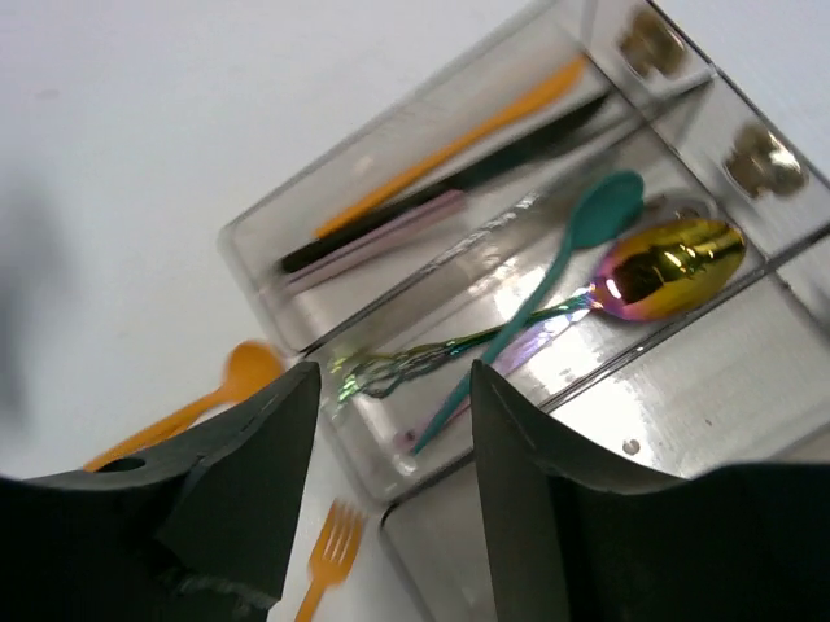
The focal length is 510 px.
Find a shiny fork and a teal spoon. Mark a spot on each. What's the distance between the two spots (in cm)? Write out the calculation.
Shiny fork: pixel (335, 550), depth ≈ 27.5 cm
Teal spoon: pixel (610, 206), depth ≈ 25.1 cm
Offset across the image ≈ 22.9 cm
Depth offset = 27.5 - 25.1 = 2.4 cm
Distance = √(offset across the image² + depth offset²) = √(22.9² + 2.4²) = 23.0 cm
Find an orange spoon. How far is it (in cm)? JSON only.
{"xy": [252, 366], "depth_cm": 29.5}
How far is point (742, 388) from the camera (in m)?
0.248
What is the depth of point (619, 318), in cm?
26.4
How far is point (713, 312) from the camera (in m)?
0.255
